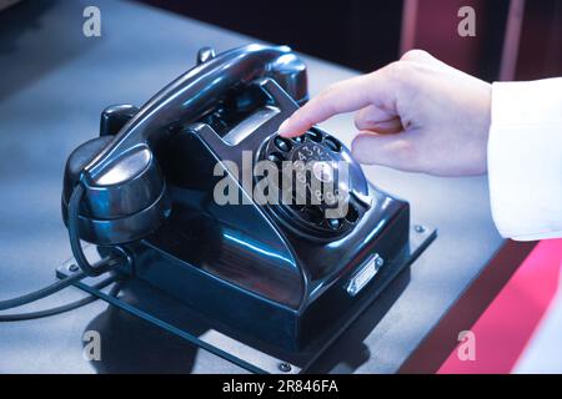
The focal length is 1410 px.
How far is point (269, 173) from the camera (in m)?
0.924
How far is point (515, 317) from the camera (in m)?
1.206
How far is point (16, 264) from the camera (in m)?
0.979
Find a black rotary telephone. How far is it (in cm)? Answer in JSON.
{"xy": [245, 237], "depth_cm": 91.9}
